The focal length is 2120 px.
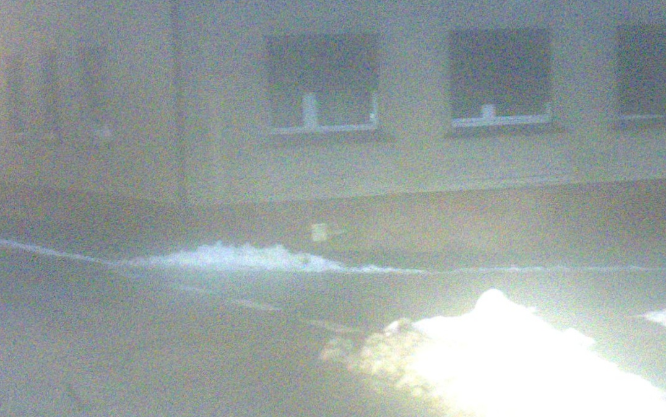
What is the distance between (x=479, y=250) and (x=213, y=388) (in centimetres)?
1767

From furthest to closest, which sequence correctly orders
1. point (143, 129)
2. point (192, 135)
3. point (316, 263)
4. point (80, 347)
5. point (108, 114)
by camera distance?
point (108, 114)
point (143, 129)
point (192, 135)
point (316, 263)
point (80, 347)

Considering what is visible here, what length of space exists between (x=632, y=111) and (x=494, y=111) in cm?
225

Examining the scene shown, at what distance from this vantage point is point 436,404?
515 inches

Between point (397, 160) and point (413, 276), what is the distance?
297 centimetres

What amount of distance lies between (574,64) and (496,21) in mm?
1476

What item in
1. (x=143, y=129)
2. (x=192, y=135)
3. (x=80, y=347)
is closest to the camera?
(x=80, y=347)

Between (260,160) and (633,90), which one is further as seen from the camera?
(633,90)

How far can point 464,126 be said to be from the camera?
103 feet

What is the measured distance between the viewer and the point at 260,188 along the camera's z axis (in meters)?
30.3

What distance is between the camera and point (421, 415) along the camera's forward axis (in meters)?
12.6

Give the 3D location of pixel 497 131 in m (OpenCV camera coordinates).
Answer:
(2.45, -1.14, 31.63)

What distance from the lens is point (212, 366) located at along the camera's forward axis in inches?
626

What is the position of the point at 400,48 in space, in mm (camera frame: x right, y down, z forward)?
(990, -2324, 31021)

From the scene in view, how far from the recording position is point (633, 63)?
107 feet

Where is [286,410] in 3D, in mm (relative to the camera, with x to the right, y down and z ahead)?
(-283, 1218, 12926)

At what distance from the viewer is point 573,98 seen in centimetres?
3219

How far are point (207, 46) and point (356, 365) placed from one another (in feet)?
49.1

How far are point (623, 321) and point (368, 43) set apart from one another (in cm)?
1440

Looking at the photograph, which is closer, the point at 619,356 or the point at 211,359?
the point at 619,356

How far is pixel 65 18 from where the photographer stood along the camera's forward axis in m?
36.9

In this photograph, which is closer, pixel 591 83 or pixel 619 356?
pixel 619 356

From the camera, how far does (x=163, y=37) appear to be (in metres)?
31.7
